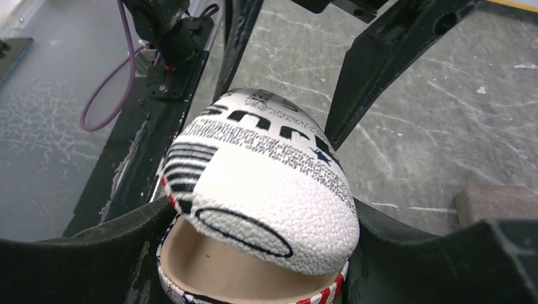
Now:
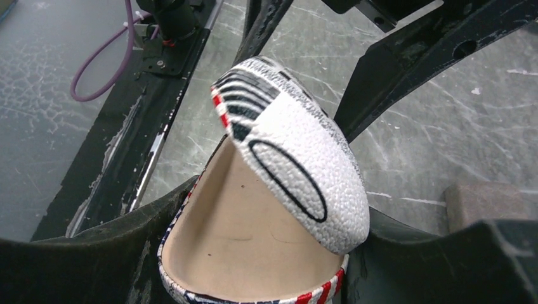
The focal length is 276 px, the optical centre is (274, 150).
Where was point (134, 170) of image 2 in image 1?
[141, 194]
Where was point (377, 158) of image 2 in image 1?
[381, 167]
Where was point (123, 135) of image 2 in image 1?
[130, 161]
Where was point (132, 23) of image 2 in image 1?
[133, 53]
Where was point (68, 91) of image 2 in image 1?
[78, 121]
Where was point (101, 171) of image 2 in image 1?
[110, 197]
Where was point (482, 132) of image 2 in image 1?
[491, 133]
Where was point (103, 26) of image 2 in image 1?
[109, 57]
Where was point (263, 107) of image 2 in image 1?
moved
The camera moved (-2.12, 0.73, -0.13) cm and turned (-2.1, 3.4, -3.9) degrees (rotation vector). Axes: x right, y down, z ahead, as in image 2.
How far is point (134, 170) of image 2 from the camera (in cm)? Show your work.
In image 1: (141, 194)
Lens distortion: small
With the camera's turn undone = (141, 194) rotated by (2.1, -3.4, 3.9) degrees = (118, 175)
Disparity in x = 118 - 134 = -16 px
Pixels from centre = 118 - 274 = -156 px
Depth = (focal length × move right - pixels from centre × move ahead) / disparity = (276 × (-2.12) - (-156) × (-0.13)) / (-16) = (-585.12 - 20.28) / (-16) = -605.4 / (-16) = 37.8 cm
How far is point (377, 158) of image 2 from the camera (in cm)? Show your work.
In image 1: (381, 167)
Lens distortion: small
With the camera's turn undone = (381, 167) rotated by (2.1, -3.4, 3.9) degrees = (361, 163)
Disparity in x = 361 - 377 = -16 px
Pixels from centre = 361 - 274 = 87 px
Depth = (focal length × move right - pixels from centre × move ahead) / disparity = (276 × (-2.12) - 87 × (-0.13)) / (-16) = (-585.12 - (-11.31)) / (-16) = -573.81 / (-16) = 35.9 cm
